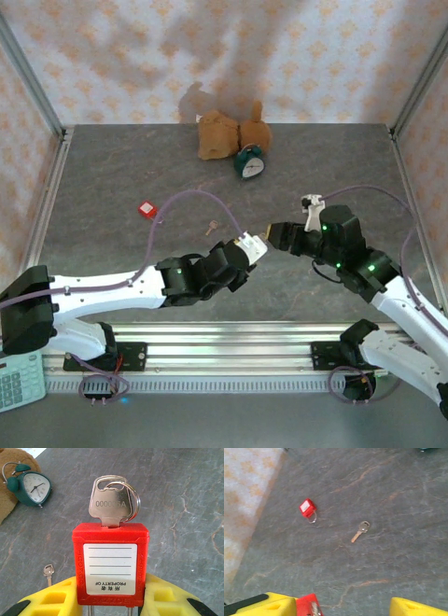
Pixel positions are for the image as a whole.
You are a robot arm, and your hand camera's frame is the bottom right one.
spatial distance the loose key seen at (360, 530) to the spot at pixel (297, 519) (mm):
236
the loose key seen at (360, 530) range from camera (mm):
375
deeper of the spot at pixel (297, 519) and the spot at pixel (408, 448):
spot at pixel (297, 519)
